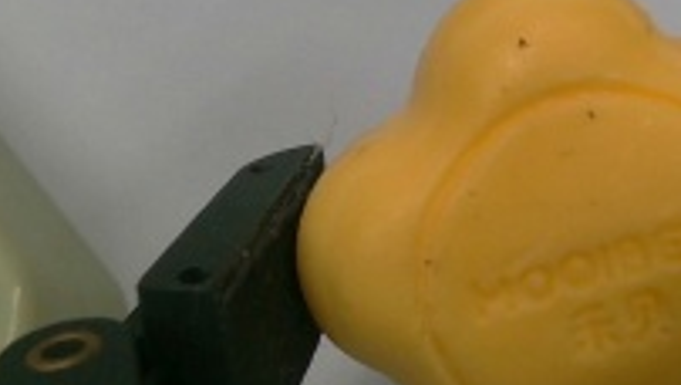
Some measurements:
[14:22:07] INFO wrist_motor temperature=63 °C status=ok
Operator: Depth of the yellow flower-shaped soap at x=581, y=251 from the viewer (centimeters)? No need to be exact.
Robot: 7 centimeters.
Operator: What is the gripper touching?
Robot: Its dark finger is touching the edge of a yellow, flower-shaped object that looks like soap.
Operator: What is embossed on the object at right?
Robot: Lettering
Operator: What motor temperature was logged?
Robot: 63 °C
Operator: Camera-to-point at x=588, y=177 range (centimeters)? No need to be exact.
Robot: 7 centimeters.
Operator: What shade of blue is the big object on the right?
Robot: Yellow
